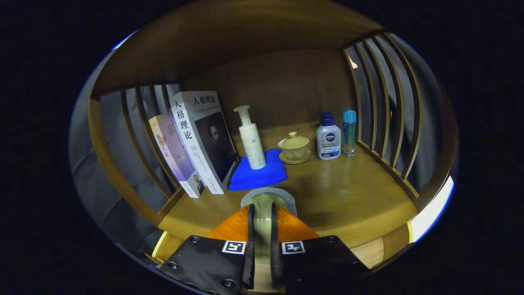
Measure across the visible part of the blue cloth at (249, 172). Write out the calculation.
Physical span ≈ 12.7 cm
Edges: (231, 177), (283, 164)
Apparent span = √((283 − 231)² + (177 − 164)²) = 54 px
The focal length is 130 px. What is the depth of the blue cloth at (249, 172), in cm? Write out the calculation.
Depth = focal length × physical span / apparent span = 130 × 12.7 / 54 = 30.6 cm
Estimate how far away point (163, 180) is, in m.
0.635
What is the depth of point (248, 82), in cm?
33.4
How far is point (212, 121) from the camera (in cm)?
29.4
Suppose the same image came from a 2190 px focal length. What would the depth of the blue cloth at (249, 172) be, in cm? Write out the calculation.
Depth = focal length × physical span / apparent span = 2190 × 12.7 / 54 = 515.1 cm
